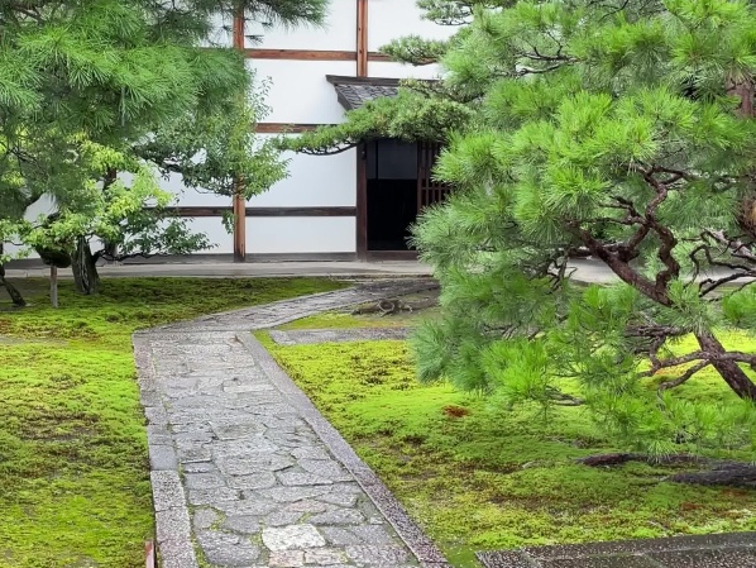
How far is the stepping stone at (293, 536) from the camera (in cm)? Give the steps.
Endpoints: (263, 542), (322, 536)
Actual size ≈ 25.7 cm
Apparent size = √((322 - 263)² + (542 - 536)²) = 59 px
Focal length ≈ 960 px
Depth = focal length × actual size / apparent size = 960 × 25.7 / 59 = 418.2 cm
